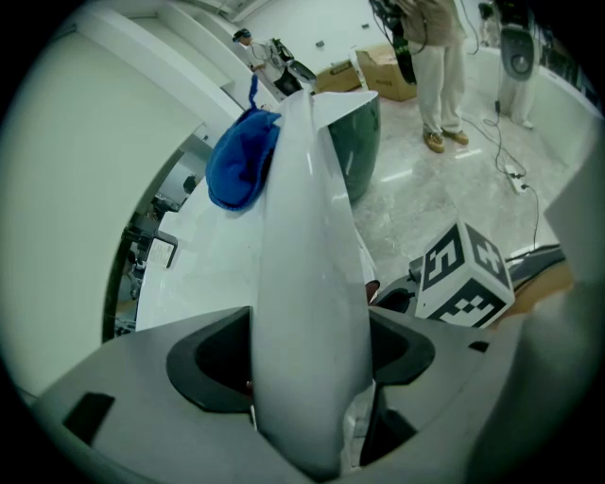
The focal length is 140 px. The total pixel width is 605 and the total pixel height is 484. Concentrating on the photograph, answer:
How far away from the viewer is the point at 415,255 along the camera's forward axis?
0.63 metres

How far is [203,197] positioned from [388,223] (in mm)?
850

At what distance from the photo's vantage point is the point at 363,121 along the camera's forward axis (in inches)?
12.90

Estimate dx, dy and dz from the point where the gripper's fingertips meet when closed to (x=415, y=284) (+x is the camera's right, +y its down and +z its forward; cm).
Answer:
(13.6, 0.3, 4.4)

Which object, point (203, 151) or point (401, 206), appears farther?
point (203, 151)

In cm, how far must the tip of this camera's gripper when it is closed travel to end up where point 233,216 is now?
11.1

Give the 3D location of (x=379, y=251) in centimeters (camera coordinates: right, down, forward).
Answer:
(41.3, 6.3, 73.3)

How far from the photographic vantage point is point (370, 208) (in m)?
0.83

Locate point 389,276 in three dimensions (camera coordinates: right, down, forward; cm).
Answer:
(44.3, 18.8, 66.7)

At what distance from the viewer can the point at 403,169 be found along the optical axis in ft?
2.61

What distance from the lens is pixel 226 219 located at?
0.458ft

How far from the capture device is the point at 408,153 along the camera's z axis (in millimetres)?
808

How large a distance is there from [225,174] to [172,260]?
1.028 ft

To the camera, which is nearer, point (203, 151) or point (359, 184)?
point (359, 184)

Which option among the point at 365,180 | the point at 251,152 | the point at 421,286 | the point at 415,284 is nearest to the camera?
the point at 251,152

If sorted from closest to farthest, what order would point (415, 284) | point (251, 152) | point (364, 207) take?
point (251, 152) < point (415, 284) < point (364, 207)

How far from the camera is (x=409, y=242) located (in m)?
0.67

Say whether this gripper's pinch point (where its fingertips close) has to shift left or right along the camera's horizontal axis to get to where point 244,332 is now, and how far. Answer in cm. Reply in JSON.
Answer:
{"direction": "left", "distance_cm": 5.4}

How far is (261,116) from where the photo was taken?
0.237 ft

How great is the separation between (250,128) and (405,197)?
3.121ft

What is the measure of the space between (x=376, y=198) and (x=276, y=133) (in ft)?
2.93

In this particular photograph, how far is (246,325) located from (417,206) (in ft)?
3.15

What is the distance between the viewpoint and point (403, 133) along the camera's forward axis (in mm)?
876

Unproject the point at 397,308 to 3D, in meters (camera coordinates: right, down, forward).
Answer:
(0.136, 0.100, 0.176)

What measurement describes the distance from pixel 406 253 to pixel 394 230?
14.9cm

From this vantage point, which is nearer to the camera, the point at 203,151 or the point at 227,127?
the point at 227,127

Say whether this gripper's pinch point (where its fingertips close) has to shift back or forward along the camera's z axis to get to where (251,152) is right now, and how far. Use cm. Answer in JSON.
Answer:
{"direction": "back", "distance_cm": 2.4}
